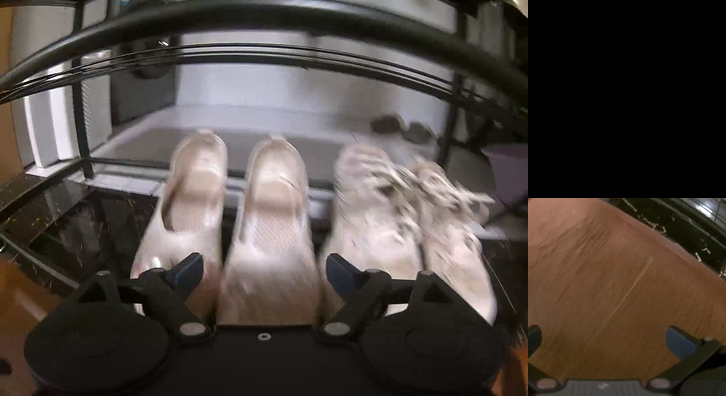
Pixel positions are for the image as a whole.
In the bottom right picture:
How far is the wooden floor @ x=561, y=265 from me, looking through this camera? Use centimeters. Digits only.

19

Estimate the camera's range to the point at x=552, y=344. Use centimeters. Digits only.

16

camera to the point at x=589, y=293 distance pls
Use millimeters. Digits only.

183

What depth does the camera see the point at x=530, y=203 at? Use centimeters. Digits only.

21

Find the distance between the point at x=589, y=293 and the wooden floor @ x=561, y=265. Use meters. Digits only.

0.04

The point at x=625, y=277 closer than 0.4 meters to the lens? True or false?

True.

